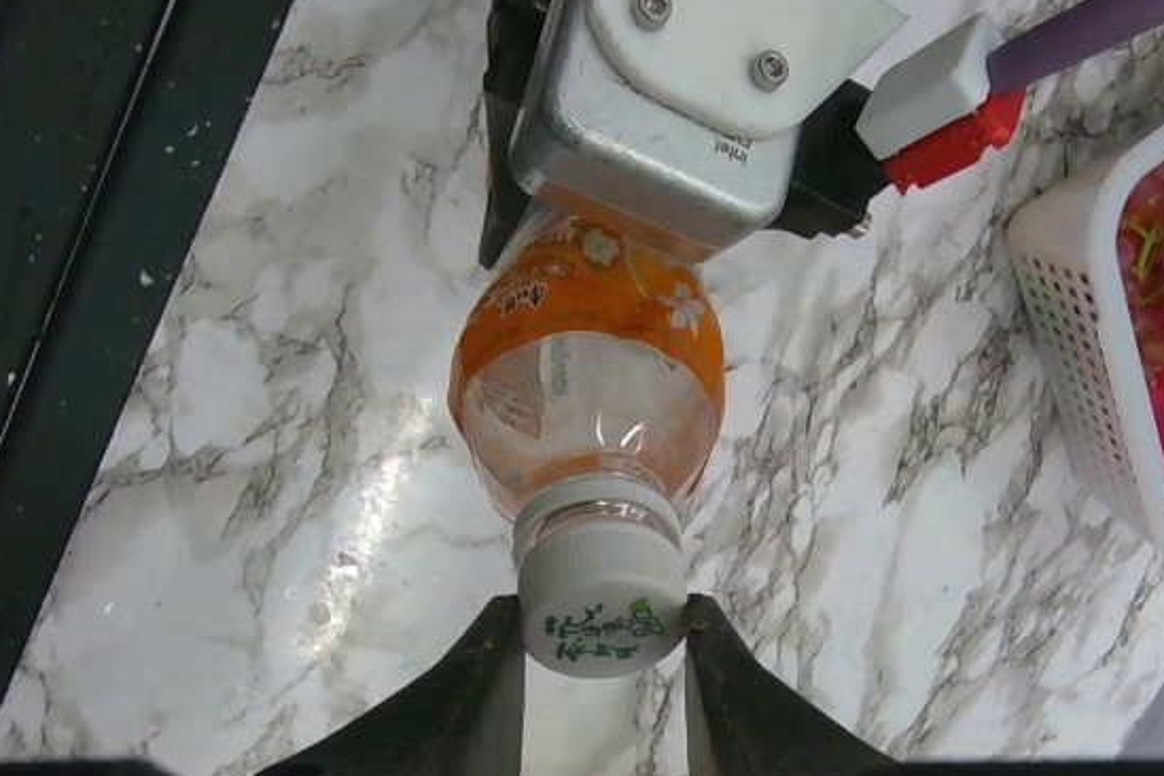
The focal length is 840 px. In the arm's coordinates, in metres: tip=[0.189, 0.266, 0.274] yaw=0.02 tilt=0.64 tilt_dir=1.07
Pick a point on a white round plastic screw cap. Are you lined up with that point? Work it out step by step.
White round plastic screw cap: at (601, 607)
Where the gripper would land if lowered vertically: (607, 614)
Gap right in the image ~ -0.004 m
Gap up in the image ~ 0.006 m
Image right, in the arm's axes = (cos(yaw), sin(yaw)) = (cos(0.02), sin(0.02)) = (1.000, 0.020)
Image up, in the arm's axes = (-sin(yaw), cos(yaw)) = (-0.020, 1.000)
Move = gap right * image right + gap up * image up = -0.004 * (1.000, 0.020) + 0.006 * (-0.020, 1.000) = (-0.004, 0.006) m
New position = tip + move = (0.189, 0.266) + (-0.004, 0.006) = (0.185, 0.272) m
Length of the move = sqrt((-0.004)**2 + 0.006**2) = 0.007 m
Lined up (within 0.02 m)? 0.007 < 0.02, so yes
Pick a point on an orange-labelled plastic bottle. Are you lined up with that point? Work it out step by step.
Orange-labelled plastic bottle: at (588, 395)
Where the gripper would land if lowered vertically: (607, 614)
Gap right in the image ~ 0.004 m
Gap up in the image ~ 0.035 m
Image right, in the arm's axes = (cos(yaw), sin(yaw)) = (cos(0.02), sin(0.02)) = (1.000, 0.020)
Image up, in the arm's axes = (-sin(yaw), cos(yaw)) = (-0.020, 1.000)
Move = gap right * image right + gap up * image up = 0.004 * (1.000, 0.020) + 0.035 * (-0.020, 1.000) = (0.003, 0.035) m
New position = tip + move = (0.189, 0.266) + (0.003, 0.035) = (0.192, 0.301) m
Length of the move = sqrt(0.003**2 + 0.035**2) = 0.035 m
Lined up (within 0.02 m)? 0.035 >= 0.02, so no
